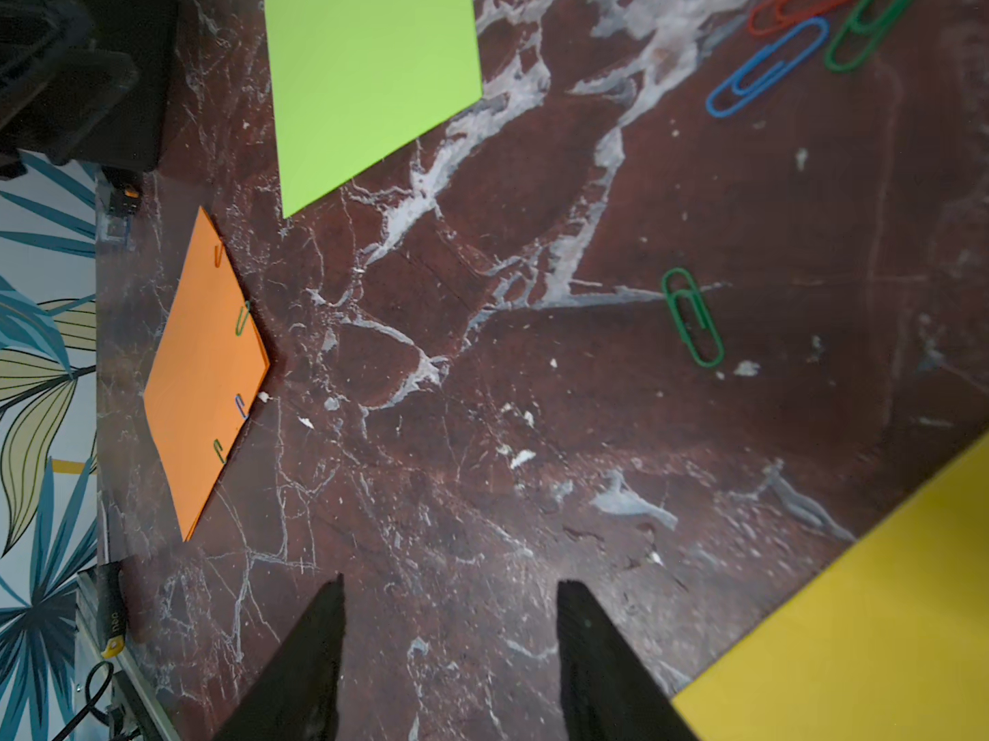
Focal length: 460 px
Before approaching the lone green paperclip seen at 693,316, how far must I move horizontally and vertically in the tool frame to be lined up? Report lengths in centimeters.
7.0 centimeters to the right / 3.5 centimeters up

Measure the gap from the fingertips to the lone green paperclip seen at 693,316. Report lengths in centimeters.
around 9.9 centimeters

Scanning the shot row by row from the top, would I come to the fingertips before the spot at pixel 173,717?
yes

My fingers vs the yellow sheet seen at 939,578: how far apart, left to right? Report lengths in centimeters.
10.8 centimeters to the right

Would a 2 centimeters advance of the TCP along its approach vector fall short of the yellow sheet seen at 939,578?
no

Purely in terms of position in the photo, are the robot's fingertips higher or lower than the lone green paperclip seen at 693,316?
lower

